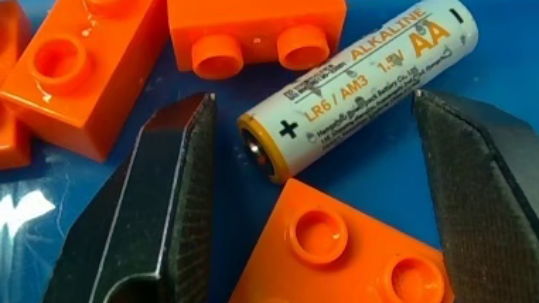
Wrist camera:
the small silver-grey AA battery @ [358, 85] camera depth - 0.10 meters
